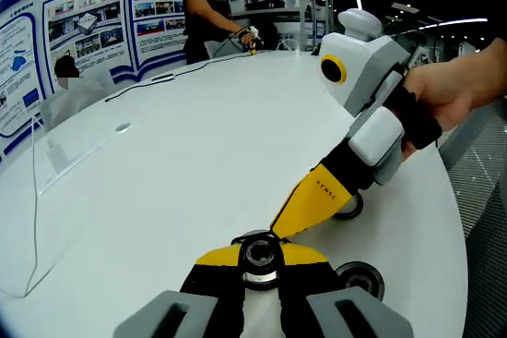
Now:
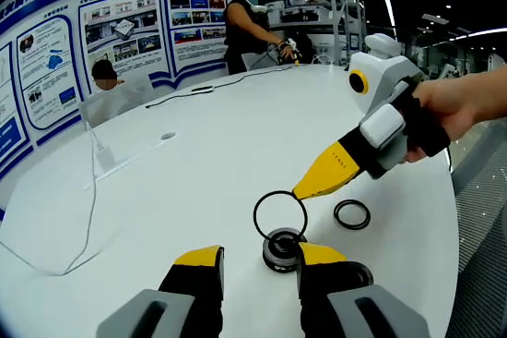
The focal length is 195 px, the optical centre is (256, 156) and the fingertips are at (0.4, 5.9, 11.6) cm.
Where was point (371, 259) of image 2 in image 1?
[365, 249]
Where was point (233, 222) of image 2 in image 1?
[199, 219]
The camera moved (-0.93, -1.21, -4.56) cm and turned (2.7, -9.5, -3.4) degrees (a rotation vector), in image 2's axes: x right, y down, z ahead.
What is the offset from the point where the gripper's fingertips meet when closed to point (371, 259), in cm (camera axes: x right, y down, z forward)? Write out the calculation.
Same point in image 1: (365, 249)
Lens distortion: too large to triangulate
Estimated depth ≈ 15.2 cm
Right of the camera ≈ 11.6 cm
Down from the camera ≈ 10.4 cm
From the fingertips = (right, down, depth) - fingertips = (11.6, 10.4, 15.2) - (0.4, 5.9, 11.6) = (11.2, 4.5, 3.6) cm
If I closed now, would that point be between the fingertips? no
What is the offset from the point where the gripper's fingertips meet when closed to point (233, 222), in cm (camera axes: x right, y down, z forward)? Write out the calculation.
Same point in image 1: (199, 219)
Lens distortion: too large to triangulate
Estimated depth ≈ 22.1 cm
Right of the camera ≈ -2.7 cm
Down from the camera ≈ 7.8 cm
From the fingertips = (right, down, depth) - fingertips = (-2.7, 7.8, 22.1) - (0.4, 5.9, 11.6) = (-3.1, 1.9, 10.5) cm
If I closed now, would that point be between the fingertips? no
